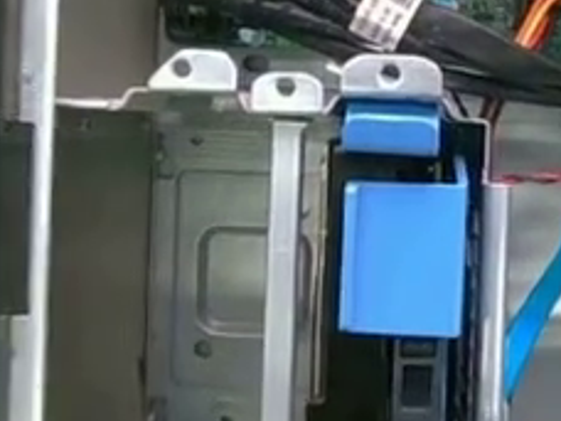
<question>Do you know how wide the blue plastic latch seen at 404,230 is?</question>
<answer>21 mm</answer>
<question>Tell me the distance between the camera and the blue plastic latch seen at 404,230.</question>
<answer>168 mm</answer>
